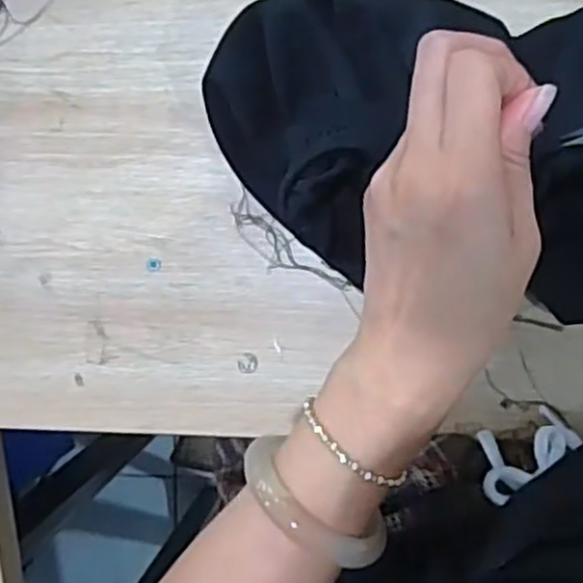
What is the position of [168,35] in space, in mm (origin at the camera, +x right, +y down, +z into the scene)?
(-68, -142, 416)

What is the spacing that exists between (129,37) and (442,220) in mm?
241

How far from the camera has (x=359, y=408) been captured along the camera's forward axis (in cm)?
29.2

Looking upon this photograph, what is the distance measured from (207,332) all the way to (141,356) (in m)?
0.043

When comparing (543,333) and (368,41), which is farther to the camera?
(543,333)

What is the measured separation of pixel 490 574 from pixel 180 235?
9.38 inches

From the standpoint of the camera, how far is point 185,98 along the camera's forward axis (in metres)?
0.417

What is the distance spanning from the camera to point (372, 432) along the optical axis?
0.288 m

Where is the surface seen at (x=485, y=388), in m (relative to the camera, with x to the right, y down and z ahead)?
(0.107, 0.054, 0.412)

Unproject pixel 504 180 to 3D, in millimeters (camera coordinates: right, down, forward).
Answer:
(77, -40, 269)

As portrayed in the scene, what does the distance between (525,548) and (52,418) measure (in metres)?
0.274

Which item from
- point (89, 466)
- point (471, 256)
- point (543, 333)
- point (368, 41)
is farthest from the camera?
point (89, 466)

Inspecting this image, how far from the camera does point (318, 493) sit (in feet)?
0.956

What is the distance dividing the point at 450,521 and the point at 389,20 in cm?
24.4

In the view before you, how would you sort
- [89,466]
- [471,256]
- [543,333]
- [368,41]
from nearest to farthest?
[471,256] → [368,41] → [543,333] → [89,466]

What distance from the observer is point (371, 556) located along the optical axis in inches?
12.12

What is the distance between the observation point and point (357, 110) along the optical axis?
349 mm

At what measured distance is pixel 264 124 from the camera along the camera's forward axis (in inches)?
14.82

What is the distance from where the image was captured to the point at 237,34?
1.181ft

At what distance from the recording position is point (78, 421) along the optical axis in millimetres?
448

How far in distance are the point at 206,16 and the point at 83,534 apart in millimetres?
800

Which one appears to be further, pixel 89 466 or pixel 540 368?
pixel 89 466
